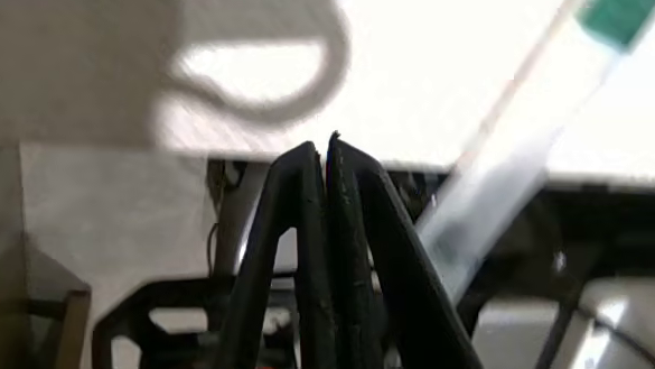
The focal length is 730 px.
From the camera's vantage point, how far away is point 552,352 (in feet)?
1.649

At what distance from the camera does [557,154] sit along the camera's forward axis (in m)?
0.319

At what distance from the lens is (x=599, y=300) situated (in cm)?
48.9

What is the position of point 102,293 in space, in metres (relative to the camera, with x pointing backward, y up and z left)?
(-1.414, -0.215, 0.450)

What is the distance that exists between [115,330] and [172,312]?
0.038 metres

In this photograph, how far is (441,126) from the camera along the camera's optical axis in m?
0.302

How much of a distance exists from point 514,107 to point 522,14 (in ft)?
0.120

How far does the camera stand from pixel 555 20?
28.2 cm

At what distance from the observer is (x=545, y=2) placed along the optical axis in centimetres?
27.9

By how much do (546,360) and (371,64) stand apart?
0.309 meters

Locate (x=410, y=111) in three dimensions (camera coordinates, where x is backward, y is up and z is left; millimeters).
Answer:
(-295, 29, -32)

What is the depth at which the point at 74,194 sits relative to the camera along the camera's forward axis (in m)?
1.295

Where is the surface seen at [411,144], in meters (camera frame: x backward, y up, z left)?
(-0.304, 0.017, -0.034)

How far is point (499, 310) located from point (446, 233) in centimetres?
16.8

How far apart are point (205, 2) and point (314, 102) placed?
58 millimetres

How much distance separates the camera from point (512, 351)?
1.589ft

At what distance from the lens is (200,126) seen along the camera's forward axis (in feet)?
0.925

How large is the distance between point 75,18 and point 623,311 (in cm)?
39.5
